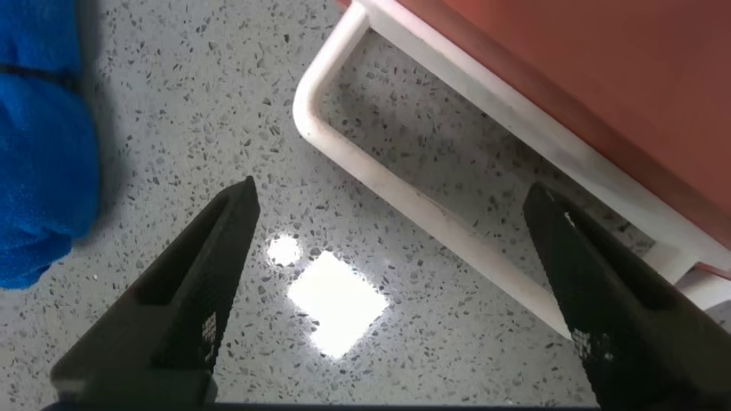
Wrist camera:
> In terms of depth, which comes first from the camera: point (685,333) or point (390,265)?
point (685,333)
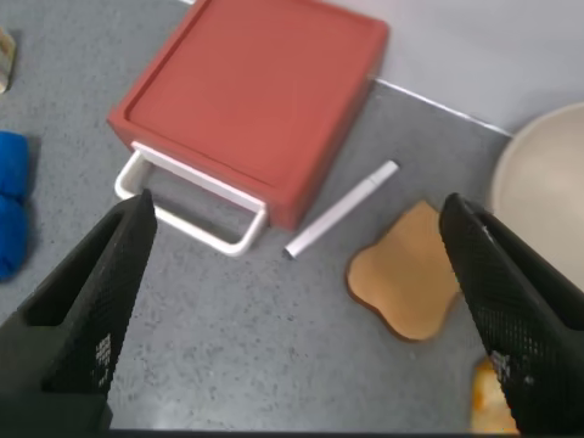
> In terms of depth, which comes first from the camera: point (375,56) or point (88,32)?
point (375,56)
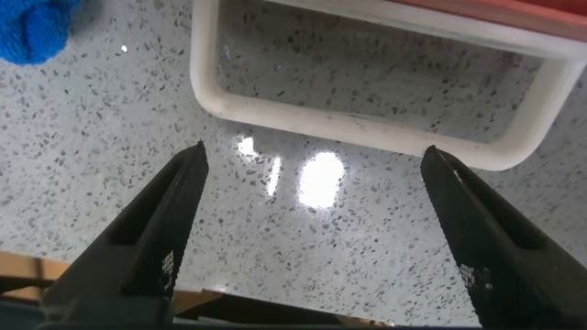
> In terms of depth, which comes first from the camera: point (64,255) or point (266,55)?
point (266,55)
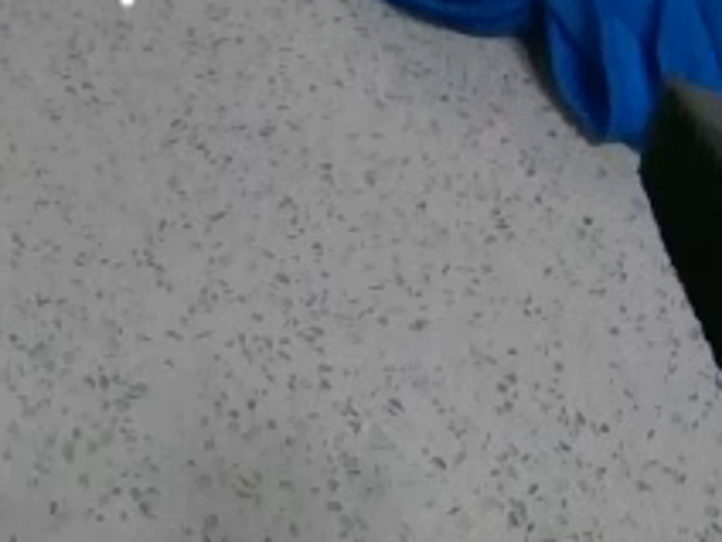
> In terms of depth, which comes first from the camera: point (117,390) or point (420,80)?
point (117,390)
